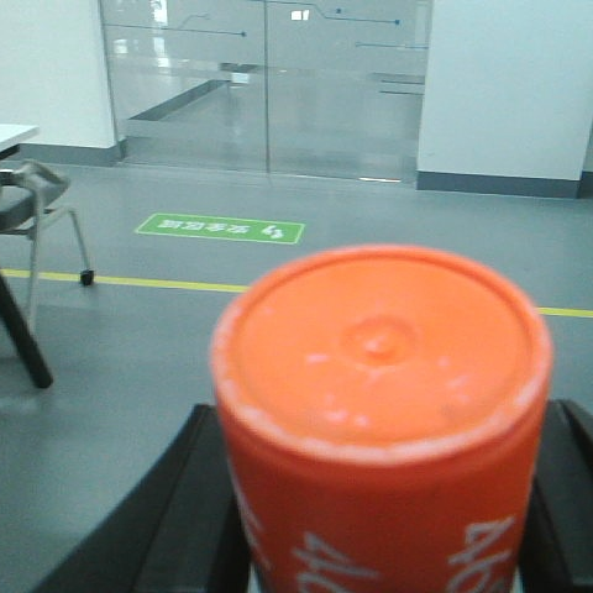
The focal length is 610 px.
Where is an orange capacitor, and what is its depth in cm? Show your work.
Location: (382, 408)
Endpoints: (219, 419), (542, 419)
Apparent size = 542 - 219 = 323 px
Physical size ≈ 4.1 cm
Distance from the camera = focal length × physical size / apparent size = 610 × 4.1 / 323 = 7.7 cm
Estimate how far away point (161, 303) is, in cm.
221.6
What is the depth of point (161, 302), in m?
2.23
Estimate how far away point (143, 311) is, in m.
2.15
